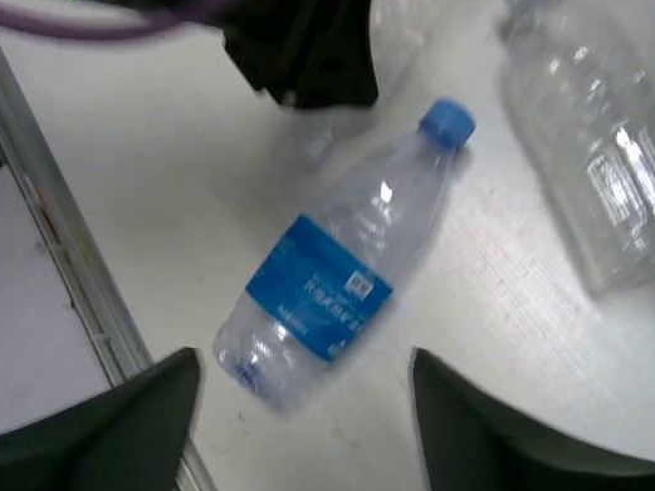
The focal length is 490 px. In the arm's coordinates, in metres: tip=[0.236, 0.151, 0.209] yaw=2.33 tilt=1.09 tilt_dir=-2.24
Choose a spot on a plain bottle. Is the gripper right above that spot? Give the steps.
Plain bottle: pixel (607, 160)
Where the gripper would land: (391, 381)
Error right in the picture ~ 0.141 m
Error up in the picture ~ 0.138 m
Picture right, in the arm's axes = (cos(yaw), sin(yaw)) = (cos(2.33), sin(2.33)) = (-0.688, 0.725)
Picture up, in the arm's axes = (-sin(yaw), cos(yaw)) = (-0.725, -0.688)
Move = error right * picture right + error up * picture up = 0.141 * (-0.688, 0.725) + 0.138 * (-0.725, -0.688) = (-0.197, 0.007) m
Goal = tip + move = (0.236, 0.151) + (-0.197, 0.007) = (0.039, 0.158) m
Distance to move = sqrt((-0.197)**2 + 0.007**2) = 0.197 m
Lined up (within 0.02 m)? 0.197 >= 0.02, so no
